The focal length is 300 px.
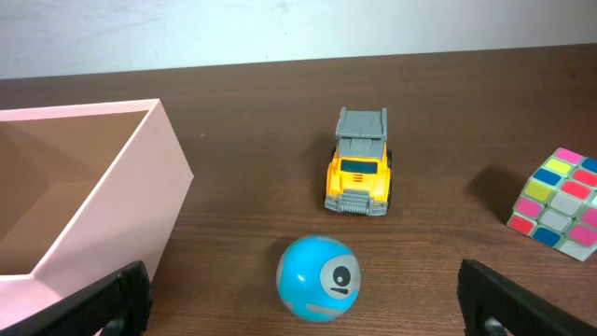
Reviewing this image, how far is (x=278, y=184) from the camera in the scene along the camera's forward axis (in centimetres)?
33.8

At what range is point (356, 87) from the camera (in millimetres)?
491

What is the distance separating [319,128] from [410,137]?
0.118m

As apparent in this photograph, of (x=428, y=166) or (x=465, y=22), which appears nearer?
(x=428, y=166)

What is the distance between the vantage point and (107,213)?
20.9 centimetres

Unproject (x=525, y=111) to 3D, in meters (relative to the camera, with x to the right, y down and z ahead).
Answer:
(0.307, -0.074, 0.401)

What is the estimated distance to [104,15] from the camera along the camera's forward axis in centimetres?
56.6

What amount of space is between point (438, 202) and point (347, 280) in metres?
0.154

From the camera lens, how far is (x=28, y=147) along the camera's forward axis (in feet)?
1.094

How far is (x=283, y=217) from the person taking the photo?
0.301 meters

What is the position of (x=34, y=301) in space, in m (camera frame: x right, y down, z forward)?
(-0.148, 0.076, 0.169)

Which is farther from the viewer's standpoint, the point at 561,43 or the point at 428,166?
the point at 561,43

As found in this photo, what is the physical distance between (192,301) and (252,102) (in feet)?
1.048

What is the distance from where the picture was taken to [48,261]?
16.1 cm

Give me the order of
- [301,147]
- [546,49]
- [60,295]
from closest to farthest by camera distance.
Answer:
[60,295] → [301,147] → [546,49]

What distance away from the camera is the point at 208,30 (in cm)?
57.2

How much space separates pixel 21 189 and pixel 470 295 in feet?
1.436

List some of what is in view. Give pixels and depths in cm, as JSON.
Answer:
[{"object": "colour cube", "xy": [560, 202], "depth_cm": 22.7}, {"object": "yellow toy truck", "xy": [360, 175], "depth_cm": 27.0}]
